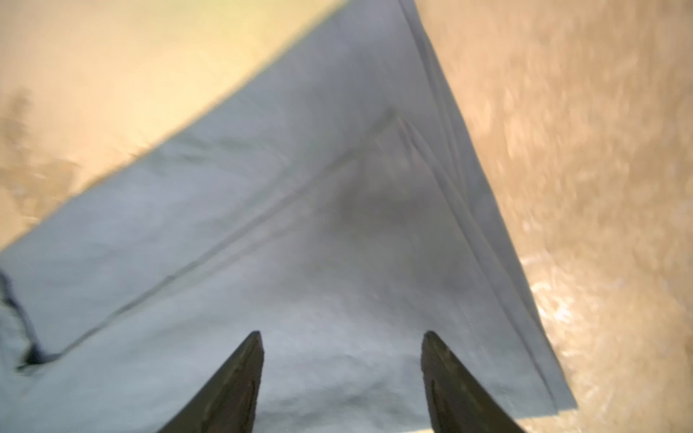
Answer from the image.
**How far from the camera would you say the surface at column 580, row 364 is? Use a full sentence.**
Looking through the camera, the surface at column 580, row 364 is about 4.4 in away.

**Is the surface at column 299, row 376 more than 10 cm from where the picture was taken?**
yep

